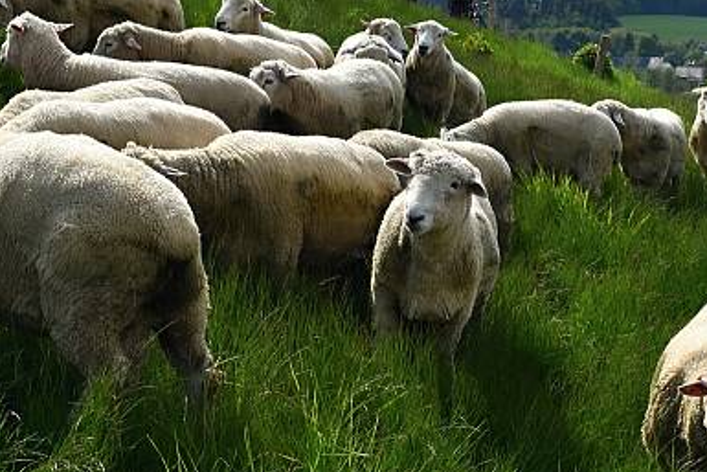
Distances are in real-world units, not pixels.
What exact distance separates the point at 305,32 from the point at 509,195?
6204 millimetres

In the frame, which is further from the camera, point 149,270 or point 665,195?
point 665,195

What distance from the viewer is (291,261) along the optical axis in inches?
277

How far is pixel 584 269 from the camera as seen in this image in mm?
8553

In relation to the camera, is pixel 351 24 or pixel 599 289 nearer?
pixel 599 289

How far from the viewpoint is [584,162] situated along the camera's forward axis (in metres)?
10.9

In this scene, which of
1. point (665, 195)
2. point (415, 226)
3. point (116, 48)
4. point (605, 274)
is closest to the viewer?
point (415, 226)

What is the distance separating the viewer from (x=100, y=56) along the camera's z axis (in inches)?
406

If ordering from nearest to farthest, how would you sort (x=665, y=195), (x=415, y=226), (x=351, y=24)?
(x=415, y=226) < (x=665, y=195) < (x=351, y=24)

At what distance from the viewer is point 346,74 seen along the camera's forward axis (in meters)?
10.3

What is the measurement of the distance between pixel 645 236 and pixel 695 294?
3.50 feet

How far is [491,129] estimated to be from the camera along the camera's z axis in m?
10.8

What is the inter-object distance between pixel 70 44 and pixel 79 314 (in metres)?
6.88

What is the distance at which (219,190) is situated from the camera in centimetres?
688

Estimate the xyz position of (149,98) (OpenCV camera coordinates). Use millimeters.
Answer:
(-1334, -910, 8036)

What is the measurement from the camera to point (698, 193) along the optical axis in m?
12.8

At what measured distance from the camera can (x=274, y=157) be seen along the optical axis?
710 cm

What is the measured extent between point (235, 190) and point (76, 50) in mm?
4950

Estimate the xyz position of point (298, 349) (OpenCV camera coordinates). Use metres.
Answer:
(-0.24, 0.51, 5.54)

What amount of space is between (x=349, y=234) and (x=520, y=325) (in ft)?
3.82

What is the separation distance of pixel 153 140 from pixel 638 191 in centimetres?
593

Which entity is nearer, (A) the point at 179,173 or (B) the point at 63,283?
(B) the point at 63,283

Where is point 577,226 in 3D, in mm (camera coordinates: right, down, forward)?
(1704, -68, 9065)
